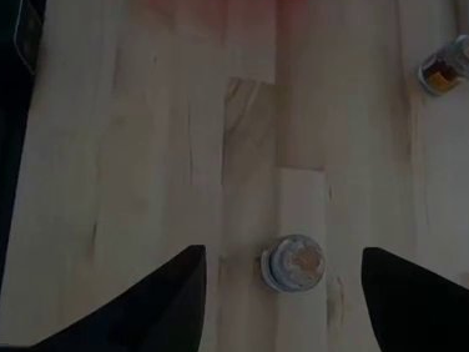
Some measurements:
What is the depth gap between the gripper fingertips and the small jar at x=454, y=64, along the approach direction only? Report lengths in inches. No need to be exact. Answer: 12in
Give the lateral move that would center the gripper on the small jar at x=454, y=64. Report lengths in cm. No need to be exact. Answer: right 18cm
